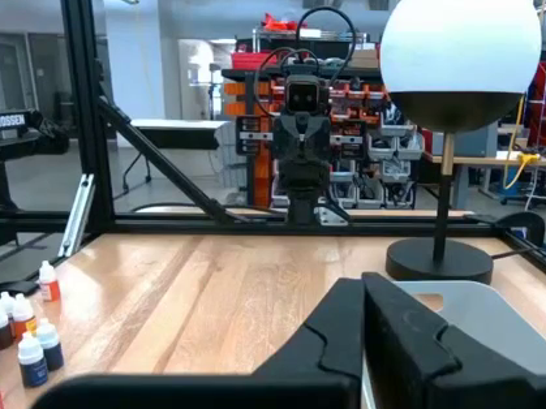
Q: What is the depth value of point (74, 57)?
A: 709 mm
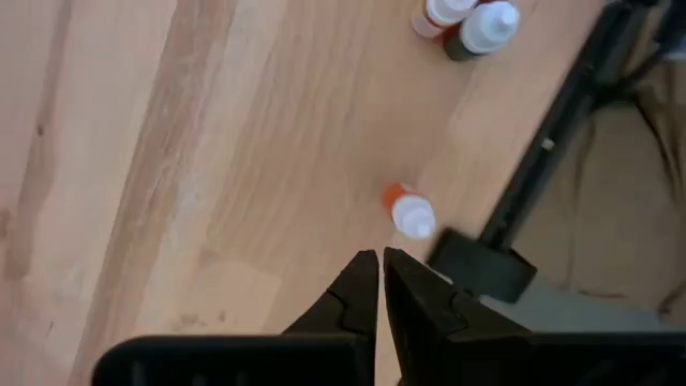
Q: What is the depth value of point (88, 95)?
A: 168 mm
